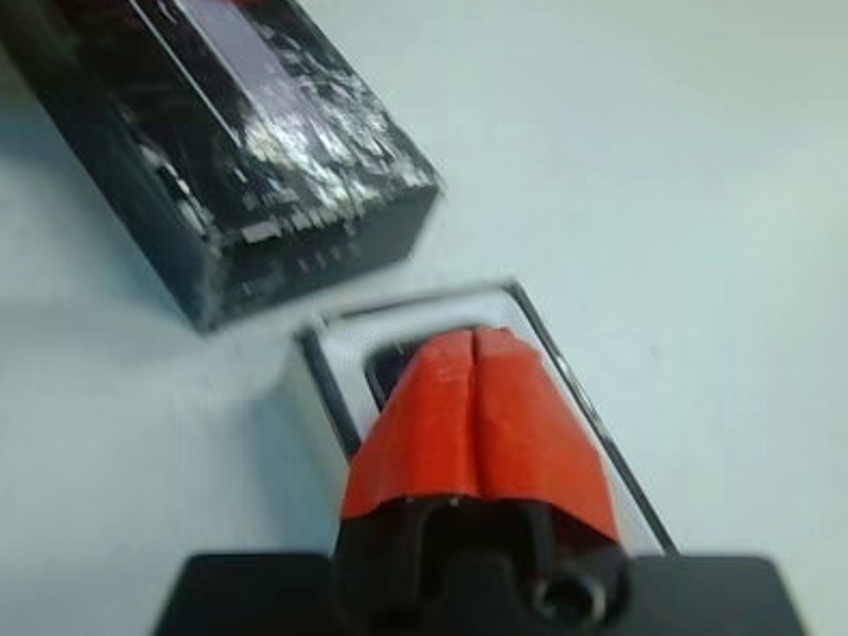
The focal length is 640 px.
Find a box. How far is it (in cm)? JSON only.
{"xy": [265, 181], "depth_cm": 11.2}
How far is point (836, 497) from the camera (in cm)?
17.0
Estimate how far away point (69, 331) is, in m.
0.11
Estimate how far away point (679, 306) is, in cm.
18.4
